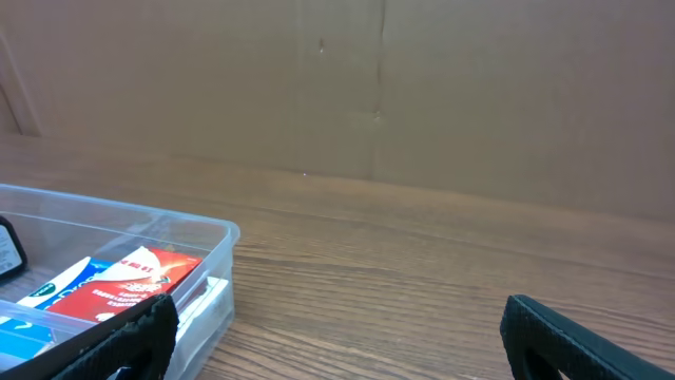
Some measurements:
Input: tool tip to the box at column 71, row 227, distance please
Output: The gap from the gripper tips to the box at column 71, row 227 is around 39 centimetres.
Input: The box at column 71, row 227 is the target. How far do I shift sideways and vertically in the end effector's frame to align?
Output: The in-plane displacement from the gripper axis to the box at column 71, row 227 amounts to 29 centimetres left and 12 centimetres down.
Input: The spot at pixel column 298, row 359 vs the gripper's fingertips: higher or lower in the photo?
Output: The spot at pixel column 298, row 359 is lower in the photo.
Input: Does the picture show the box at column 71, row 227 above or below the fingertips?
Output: The box at column 71, row 227 appears above the fingertips in the picture.
